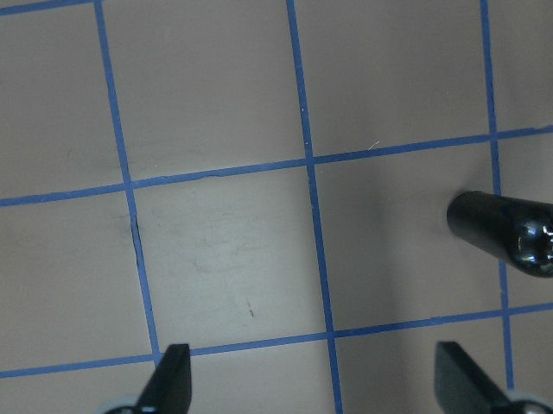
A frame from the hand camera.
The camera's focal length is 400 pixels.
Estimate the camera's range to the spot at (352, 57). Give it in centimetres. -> 50.9
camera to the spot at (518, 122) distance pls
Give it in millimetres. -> 518
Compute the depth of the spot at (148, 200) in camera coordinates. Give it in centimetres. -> 52.7
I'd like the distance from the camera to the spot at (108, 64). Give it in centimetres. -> 50.8
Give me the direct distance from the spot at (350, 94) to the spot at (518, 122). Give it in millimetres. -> 221
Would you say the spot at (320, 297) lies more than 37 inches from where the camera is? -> No.
